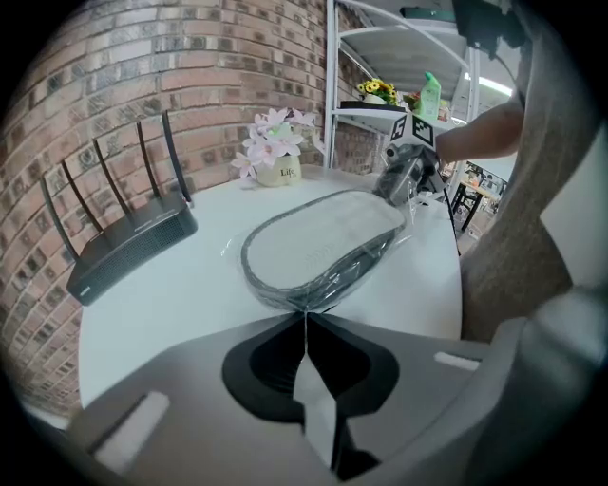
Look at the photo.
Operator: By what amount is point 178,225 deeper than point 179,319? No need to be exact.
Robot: Around 74 mm.
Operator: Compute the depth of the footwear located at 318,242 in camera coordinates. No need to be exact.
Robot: Around 202 mm.
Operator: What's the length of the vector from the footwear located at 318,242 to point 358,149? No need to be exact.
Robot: Around 1121 mm.
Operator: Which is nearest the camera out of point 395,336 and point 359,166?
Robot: Point 395,336.
